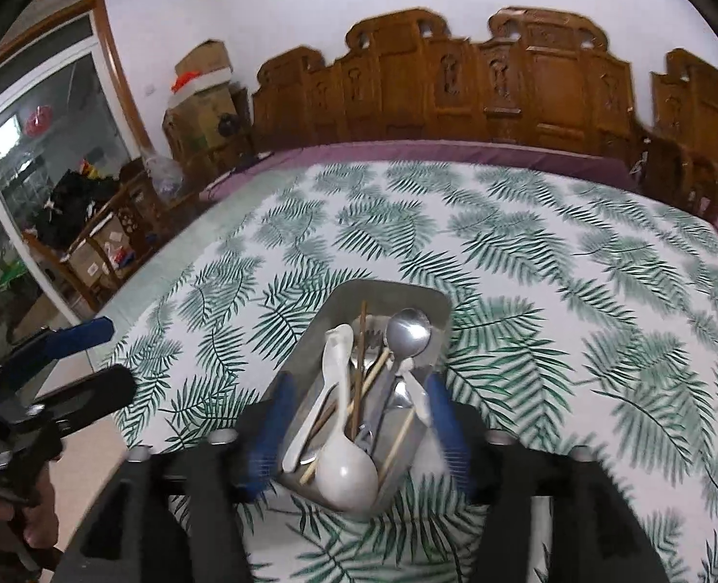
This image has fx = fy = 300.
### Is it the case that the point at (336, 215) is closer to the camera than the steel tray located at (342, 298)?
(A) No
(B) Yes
A

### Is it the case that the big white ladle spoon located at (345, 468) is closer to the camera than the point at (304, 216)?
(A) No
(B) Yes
B

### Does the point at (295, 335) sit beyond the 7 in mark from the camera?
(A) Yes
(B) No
A

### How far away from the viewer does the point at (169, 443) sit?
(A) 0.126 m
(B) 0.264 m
B

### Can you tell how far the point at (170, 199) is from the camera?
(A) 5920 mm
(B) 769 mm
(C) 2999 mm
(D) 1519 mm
D

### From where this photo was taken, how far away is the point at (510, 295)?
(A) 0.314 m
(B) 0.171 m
A

